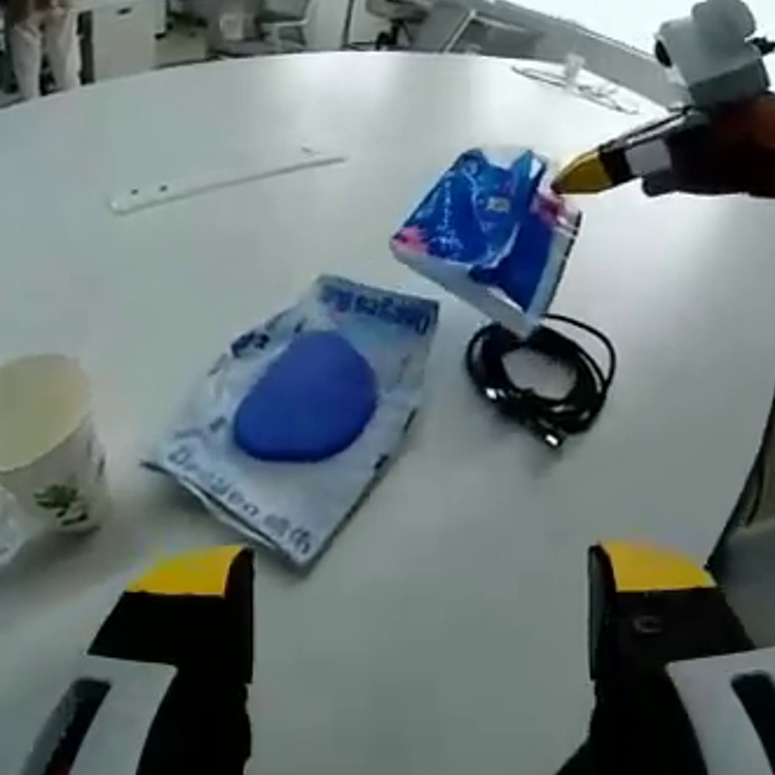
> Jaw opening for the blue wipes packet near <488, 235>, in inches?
Probably around 4.0 in.
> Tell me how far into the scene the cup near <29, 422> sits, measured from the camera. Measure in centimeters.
18.8 cm.
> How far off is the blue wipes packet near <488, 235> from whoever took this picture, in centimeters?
I'd estimate 30.9 cm.
